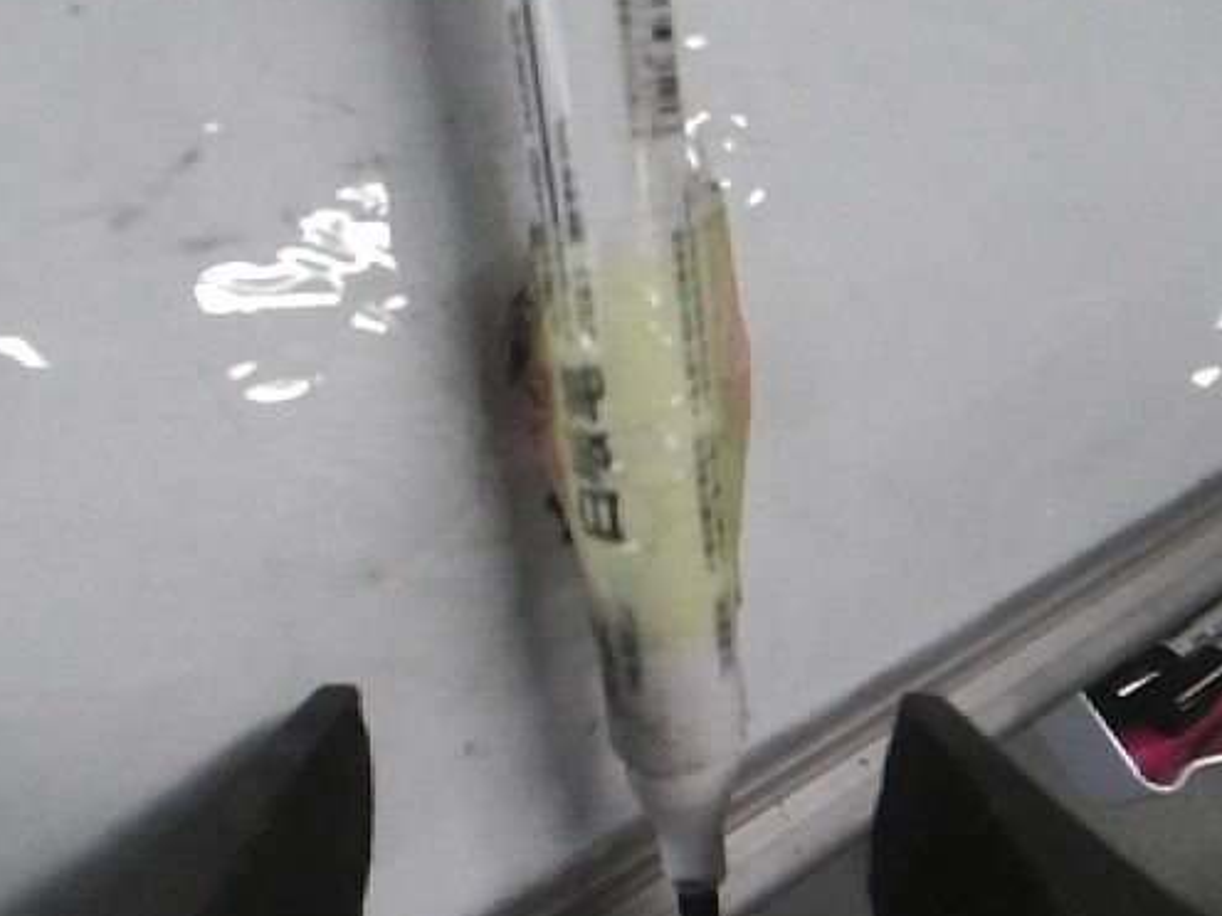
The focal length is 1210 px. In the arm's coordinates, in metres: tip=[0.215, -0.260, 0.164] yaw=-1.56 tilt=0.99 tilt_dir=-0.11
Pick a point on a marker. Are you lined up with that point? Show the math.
Marker: pixel (648, 504)
Where the gripper would land if lowered vertically: (560, 881)
Gap right in the image ≈ -0.001 m
Gap up in the image ≈ 0.024 m
Image right, in the arm's axes = (cos(yaw), sin(yaw)) = (cos(-1.56), sin(-1.56)) = (0.011, -1.000)
Image up, in the arm's axes = (-sin(yaw), cos(yaw)) = (1.000, 0.011)
Move = gap right × image right + gap up × image up = -0.001 × (0.011, -1.000) + 0.024 × (1.000, 0.011) = (0.024, 0.001) m
Goal = tip + move = (0.215, -0.260) + (0.024, 0.001) = (0.239, -0.259) m
Length of the move = √(0.024² + 0.001²) = 0.024 m
Lined up (within 0.02 m)? 0.024 ≥ 0.02, so no
